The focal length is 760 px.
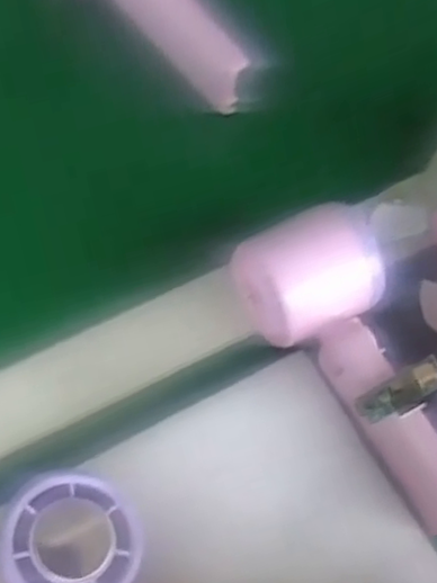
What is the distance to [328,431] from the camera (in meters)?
0.367

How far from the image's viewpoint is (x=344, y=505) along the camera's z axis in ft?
1.165

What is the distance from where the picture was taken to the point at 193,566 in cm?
32.9

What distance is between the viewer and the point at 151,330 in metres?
0.392

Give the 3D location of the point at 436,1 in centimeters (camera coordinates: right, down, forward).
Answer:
(15.9, -21.0, 62.1)

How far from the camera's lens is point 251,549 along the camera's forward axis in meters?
0.339

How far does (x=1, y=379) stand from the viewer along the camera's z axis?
36.0 centimetres

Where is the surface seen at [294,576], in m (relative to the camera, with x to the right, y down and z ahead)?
(0.035, 0.131, 0.337)

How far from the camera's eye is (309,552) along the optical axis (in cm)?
34.5

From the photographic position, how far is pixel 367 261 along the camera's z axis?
36.2cm

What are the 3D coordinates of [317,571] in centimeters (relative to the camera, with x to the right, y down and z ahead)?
(4.6, 12.9, 34.1)

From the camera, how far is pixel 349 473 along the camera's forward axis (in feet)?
1.184

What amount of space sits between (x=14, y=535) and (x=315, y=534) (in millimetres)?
147
